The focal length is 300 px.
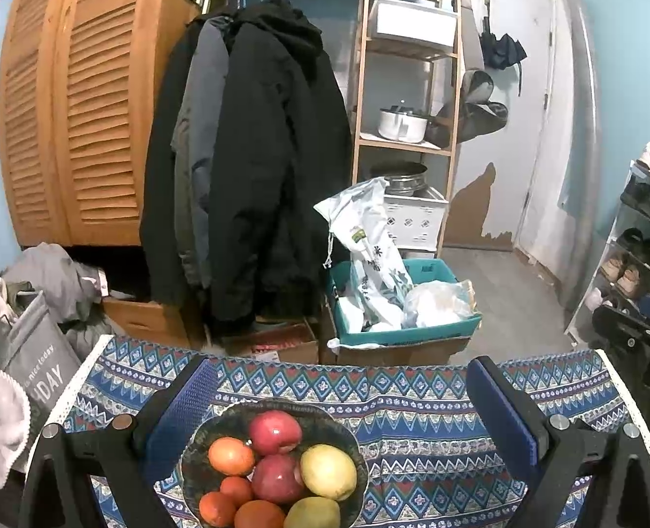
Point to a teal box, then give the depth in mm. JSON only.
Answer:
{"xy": [441, 331], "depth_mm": 643}

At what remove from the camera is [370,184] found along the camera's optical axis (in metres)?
0.678

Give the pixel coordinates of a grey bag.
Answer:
(33, 356)

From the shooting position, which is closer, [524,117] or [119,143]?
[119,143]

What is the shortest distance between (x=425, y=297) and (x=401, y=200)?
0.284 metres

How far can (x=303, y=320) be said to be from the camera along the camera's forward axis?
91.3 centimetres

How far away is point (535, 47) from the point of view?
3.674ft

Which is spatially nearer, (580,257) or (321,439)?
(321,439)

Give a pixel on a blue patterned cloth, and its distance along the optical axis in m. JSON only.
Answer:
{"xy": [430, 459], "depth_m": 0.344}

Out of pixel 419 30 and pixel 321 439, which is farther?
pixel 419 30

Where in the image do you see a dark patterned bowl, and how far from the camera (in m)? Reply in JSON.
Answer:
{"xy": [195, 449], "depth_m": 0.321}

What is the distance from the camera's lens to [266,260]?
0.735 meters

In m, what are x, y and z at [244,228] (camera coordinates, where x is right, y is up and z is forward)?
(-0.161, 0.070, 0.585)

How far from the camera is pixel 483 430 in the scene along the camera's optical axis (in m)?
0.391

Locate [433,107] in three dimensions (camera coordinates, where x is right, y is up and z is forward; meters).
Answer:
(0.391, 0.579, 0.944)

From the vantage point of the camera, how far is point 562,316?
1.209 metres

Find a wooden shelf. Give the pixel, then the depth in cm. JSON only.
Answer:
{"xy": [405, 86], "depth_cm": 93.8}

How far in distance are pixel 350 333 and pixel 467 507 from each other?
452 millimetres

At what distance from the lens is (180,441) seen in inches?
3.01

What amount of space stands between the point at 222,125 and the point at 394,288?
515 millimetres

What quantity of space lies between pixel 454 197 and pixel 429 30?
1211 millimetres

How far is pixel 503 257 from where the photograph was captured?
5.709ft
